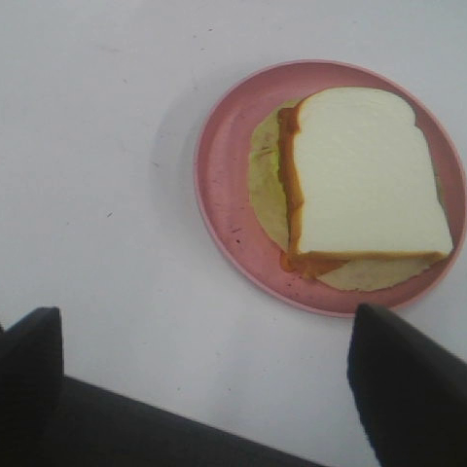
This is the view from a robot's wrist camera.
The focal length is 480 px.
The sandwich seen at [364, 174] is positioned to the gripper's right.
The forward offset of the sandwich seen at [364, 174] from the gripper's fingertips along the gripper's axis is 21.8 cm.
